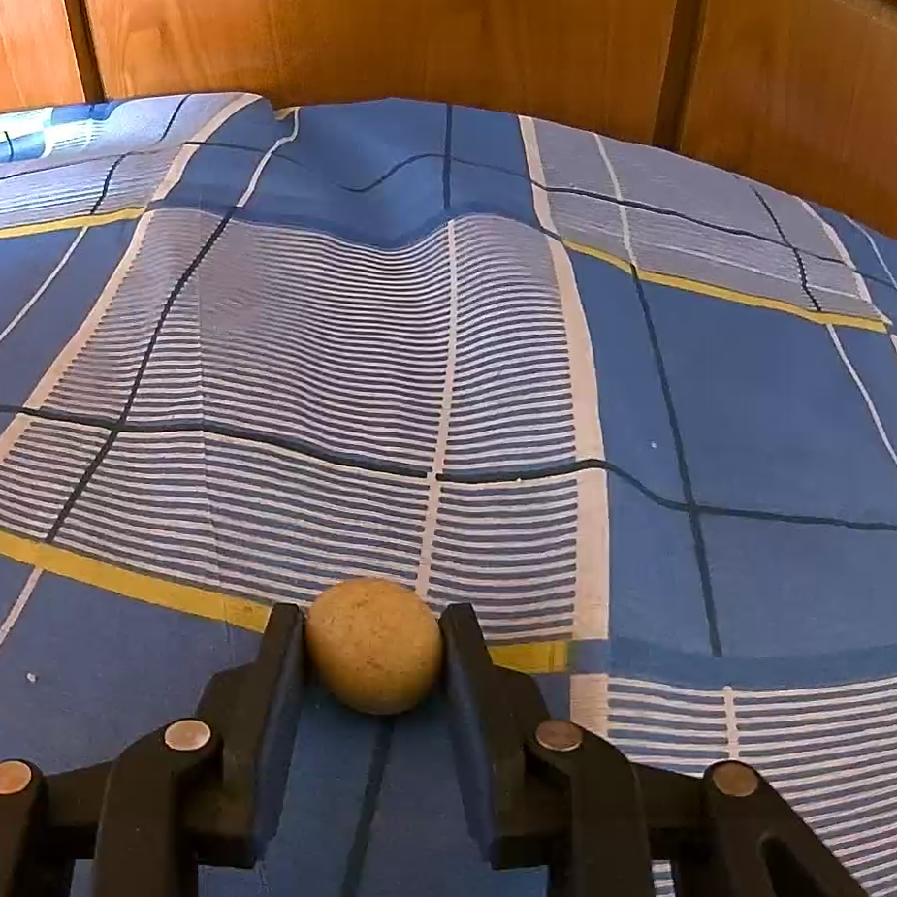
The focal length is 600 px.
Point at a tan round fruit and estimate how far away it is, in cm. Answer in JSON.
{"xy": [373, 644], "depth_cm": 10.6}
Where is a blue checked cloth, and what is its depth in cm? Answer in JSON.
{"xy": [722, 418], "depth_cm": 16.4}
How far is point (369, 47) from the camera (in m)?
0.298
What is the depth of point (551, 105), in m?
0.308
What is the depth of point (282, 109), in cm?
31.8
